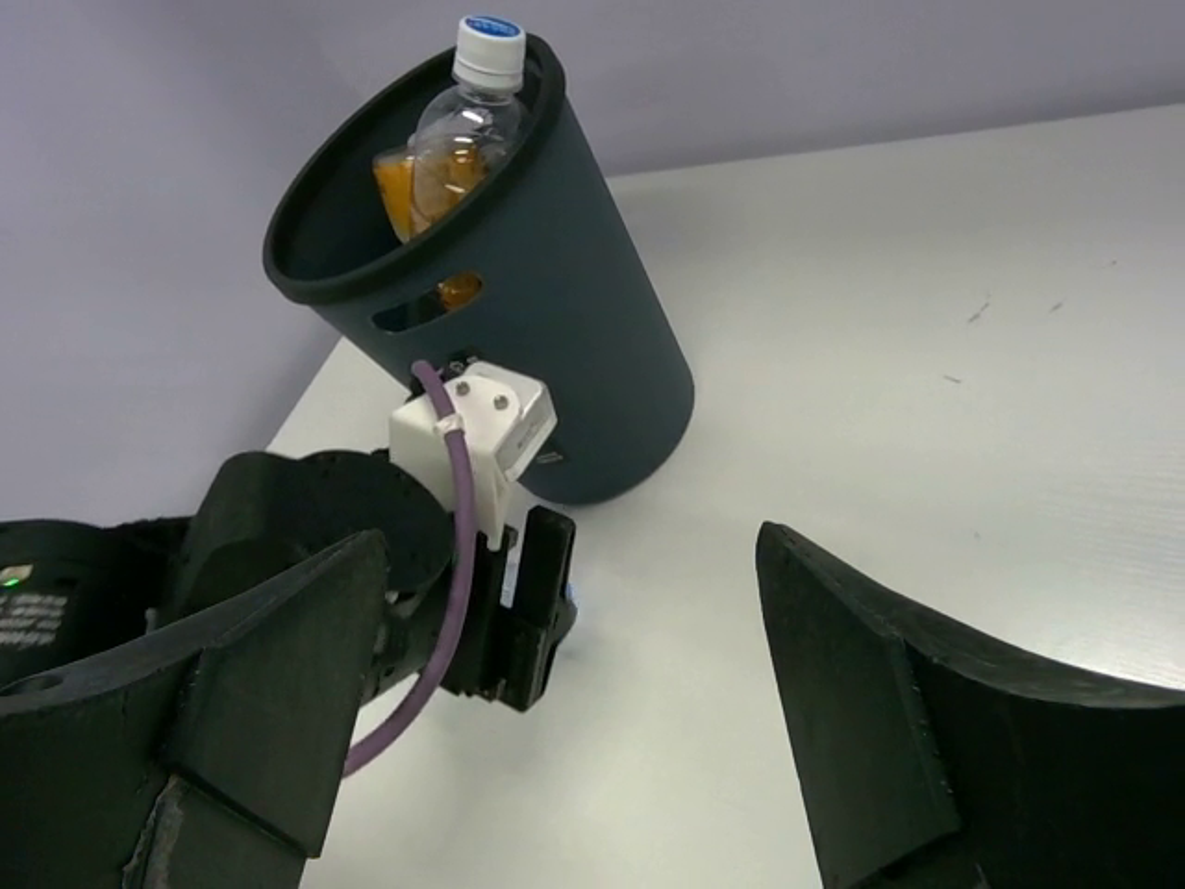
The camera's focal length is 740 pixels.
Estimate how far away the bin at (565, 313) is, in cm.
41.5
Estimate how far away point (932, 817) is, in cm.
7.2
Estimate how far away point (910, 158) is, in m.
0.580
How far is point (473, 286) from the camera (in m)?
0.364
